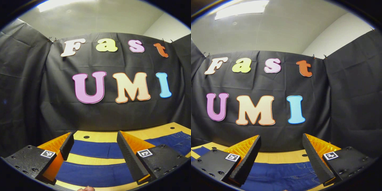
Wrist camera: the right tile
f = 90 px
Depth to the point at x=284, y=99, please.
745 millimeters
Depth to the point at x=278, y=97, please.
735 millimeters
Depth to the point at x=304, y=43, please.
1639 millimeters
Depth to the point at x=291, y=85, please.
804 millimeters
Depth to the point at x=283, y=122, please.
681 millimeters
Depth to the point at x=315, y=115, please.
769 millimeters
